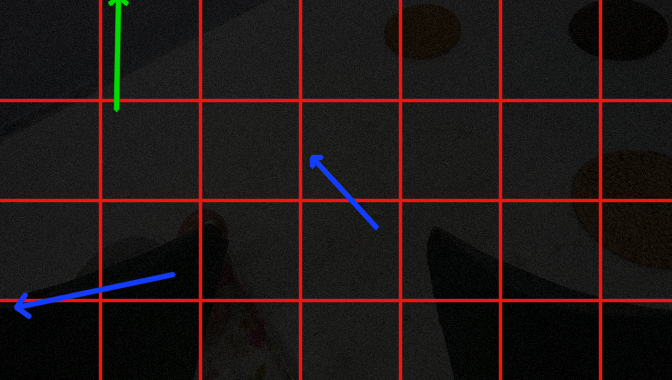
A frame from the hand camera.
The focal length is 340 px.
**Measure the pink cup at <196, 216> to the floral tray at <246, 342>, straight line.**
114 millimeters

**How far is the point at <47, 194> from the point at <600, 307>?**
510 millimeters

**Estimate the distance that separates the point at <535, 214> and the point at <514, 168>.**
48 millimeters

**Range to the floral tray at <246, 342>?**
283 millimeters

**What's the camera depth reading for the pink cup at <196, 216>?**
254 millimeters

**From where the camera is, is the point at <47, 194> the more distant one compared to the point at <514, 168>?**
Yes

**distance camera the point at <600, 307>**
63 millimeters

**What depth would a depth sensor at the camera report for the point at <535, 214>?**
295 millimeters

